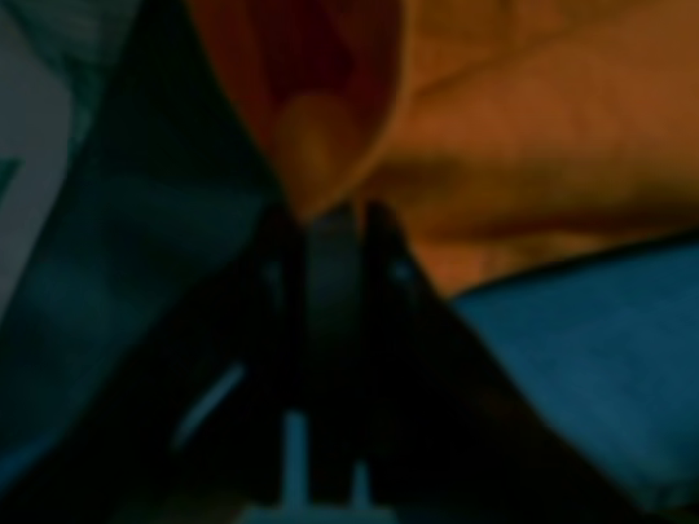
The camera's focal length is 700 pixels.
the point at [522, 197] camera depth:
6.7 in.
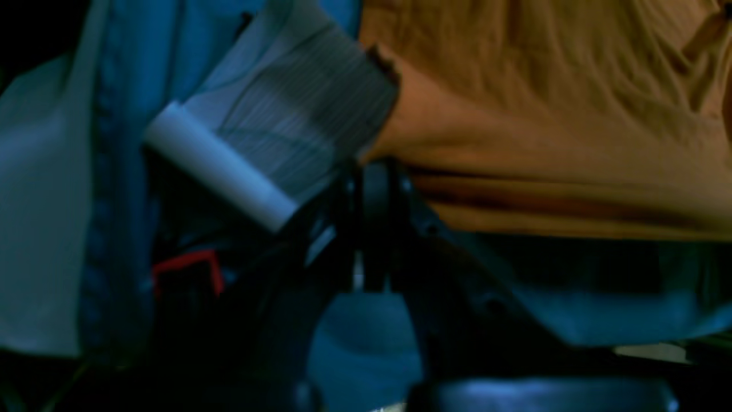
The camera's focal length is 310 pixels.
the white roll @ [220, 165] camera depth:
5.3 in.
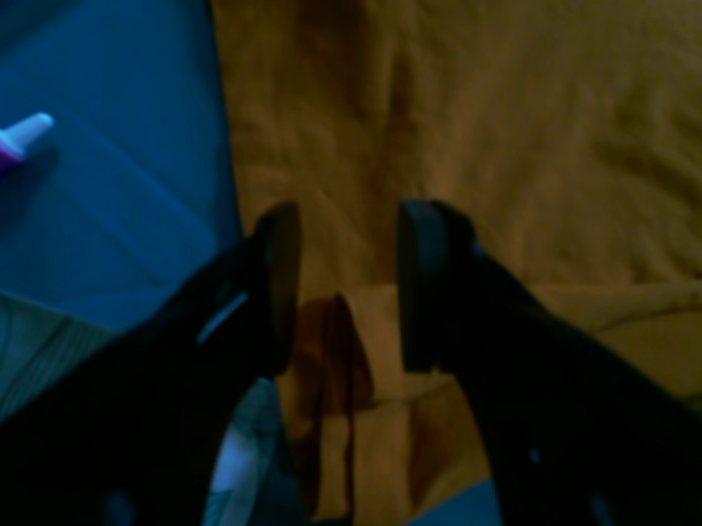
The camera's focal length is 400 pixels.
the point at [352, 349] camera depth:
6.3 in.
